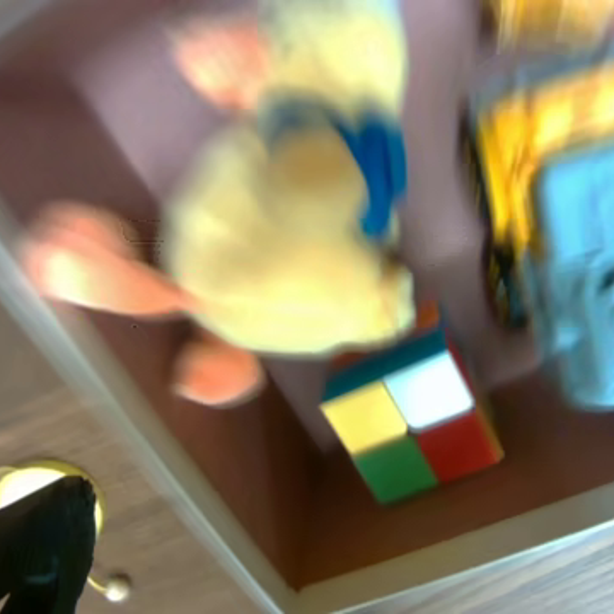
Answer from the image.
what's the in-plane offset to the yellow plush duck at pixel <289, 282> from the tool tip's line

Left 2.2 cm, up 0.9 cm

please estimate depth for the yellow plush duck at pixel <289, 282>

15.9 cm

